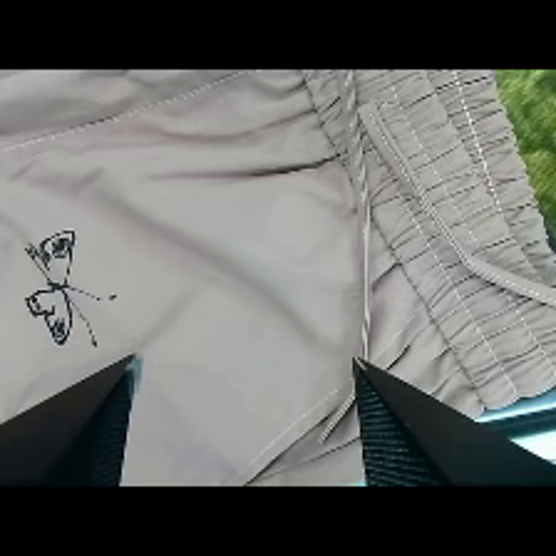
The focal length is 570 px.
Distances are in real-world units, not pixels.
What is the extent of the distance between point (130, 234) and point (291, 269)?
0.100 metres

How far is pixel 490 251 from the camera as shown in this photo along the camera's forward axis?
0.931ft

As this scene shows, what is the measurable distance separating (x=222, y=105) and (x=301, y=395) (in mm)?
168

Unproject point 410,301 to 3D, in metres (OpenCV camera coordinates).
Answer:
(0.089, -0.004, 0.299)

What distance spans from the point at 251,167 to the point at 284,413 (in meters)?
0.141

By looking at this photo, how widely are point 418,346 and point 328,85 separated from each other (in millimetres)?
144

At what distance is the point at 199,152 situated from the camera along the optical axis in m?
0.320

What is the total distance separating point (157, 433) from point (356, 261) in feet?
0.529

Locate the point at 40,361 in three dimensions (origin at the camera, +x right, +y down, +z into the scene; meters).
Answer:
(-0.131, 0.034, 0.372)

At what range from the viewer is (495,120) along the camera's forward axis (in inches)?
10.83

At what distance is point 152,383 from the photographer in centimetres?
35.2

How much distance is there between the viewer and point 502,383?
29.2 cm

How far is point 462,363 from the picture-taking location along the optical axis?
297 mm

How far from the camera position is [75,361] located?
1.195 feet

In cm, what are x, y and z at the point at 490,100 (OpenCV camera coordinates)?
(12.0, -10.0, 27.5)

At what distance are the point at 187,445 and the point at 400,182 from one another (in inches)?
7.74

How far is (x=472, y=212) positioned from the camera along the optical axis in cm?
28.3

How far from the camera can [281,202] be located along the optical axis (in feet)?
1.021
